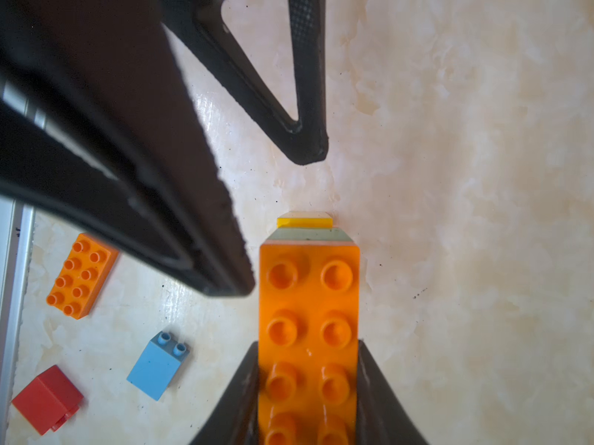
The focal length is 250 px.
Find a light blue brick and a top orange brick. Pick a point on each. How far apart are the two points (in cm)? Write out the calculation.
Light blue brick: at (162, 357), depth: about 21.0 cm
Top orange brick: at (91, 258), depth: about 21.0 cm
Difference across the image: about 9.9 cm
Depth difference = 21.0 - 21.0 = 0.0 cm
Straight-line distance = sqrt(difference across the image^2 + depth difference^2) = sqrt(9.9^2 + 0.0^2) = 9.9 cm
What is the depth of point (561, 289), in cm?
22.0
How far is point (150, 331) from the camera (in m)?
0.225
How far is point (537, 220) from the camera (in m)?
0.217
